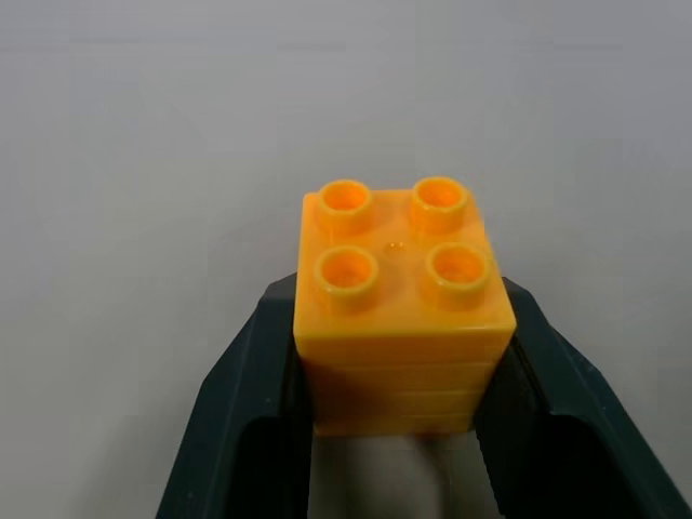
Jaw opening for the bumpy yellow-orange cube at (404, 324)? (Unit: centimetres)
I'd estimate 3 centimetres.
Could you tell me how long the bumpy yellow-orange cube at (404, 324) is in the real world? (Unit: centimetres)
5 centimetres.
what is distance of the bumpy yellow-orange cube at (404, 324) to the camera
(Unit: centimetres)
Maybe 6 centimetres.
